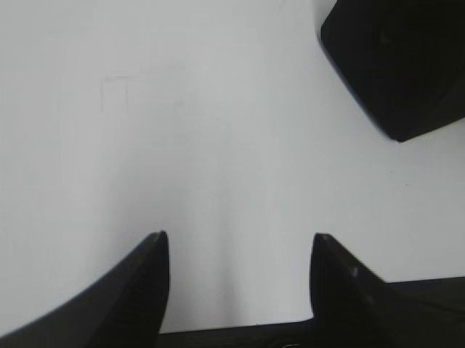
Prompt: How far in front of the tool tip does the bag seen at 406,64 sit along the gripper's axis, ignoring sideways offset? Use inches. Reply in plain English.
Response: The forward distance from the fingertips along the approach axis to the bag seen at 406,64 is 7.5 inches.

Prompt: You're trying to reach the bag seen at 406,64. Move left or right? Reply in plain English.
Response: With respect to the fingers, the bag seen at 406,64 is located on the right.

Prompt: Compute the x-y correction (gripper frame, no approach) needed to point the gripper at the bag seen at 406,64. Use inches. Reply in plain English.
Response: In gripper coordinates, pointing the fingers straight at the bag seen at 406,64 calls for a shift of 5.2 inches to the right and 1.8 inches up.

